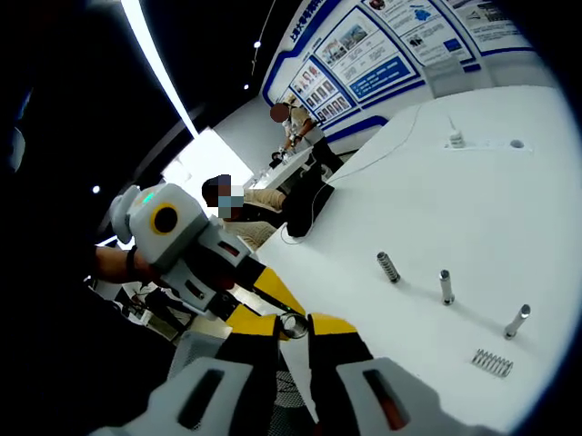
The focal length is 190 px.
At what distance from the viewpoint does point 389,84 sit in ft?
5.436

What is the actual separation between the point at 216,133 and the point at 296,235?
4611 millimetres

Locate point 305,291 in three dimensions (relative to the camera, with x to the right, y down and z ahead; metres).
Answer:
(0.020, 0.131, 0.364)

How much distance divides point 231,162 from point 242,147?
45.5 cm

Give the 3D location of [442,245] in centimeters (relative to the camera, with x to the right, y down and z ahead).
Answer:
(21.1, 3.0, 21.4)

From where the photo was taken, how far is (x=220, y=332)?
1961 mm

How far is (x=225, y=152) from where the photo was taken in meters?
4.157

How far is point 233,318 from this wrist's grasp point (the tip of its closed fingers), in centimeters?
5.1

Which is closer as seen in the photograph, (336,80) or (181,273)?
(181,273)

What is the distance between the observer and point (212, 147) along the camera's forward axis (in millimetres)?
4061

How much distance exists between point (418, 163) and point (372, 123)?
264.0cm

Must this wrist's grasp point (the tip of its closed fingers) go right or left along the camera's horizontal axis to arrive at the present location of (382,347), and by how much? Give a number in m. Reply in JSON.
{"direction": "right", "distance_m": 0.101}

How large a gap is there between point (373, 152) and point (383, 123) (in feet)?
7.387

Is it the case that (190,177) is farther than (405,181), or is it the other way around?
(190,177)

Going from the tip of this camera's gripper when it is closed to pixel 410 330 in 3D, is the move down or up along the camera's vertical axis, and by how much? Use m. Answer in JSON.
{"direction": "down", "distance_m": 0.061}

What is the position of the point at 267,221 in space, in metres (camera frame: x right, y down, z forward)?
(-0.144, -0.021, 1.016)

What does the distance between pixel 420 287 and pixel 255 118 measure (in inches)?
201.31

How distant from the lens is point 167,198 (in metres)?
0.130

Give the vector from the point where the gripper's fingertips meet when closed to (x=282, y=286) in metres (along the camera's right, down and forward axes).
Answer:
(-0.014, -0.014, 0.016)

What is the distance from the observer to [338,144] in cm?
360.9

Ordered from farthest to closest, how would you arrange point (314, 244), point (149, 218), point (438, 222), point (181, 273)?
point (314, 244) > point (438, 222) > point (181, 273) > point (149, 218)

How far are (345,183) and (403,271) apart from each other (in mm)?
442

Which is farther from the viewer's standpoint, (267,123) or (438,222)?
(267,123)

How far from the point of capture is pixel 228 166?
4.211 meters

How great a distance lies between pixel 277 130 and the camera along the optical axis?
175.62 inches

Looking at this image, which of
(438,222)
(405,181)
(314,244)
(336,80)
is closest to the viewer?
(438,222)

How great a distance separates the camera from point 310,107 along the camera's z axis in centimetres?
323.6
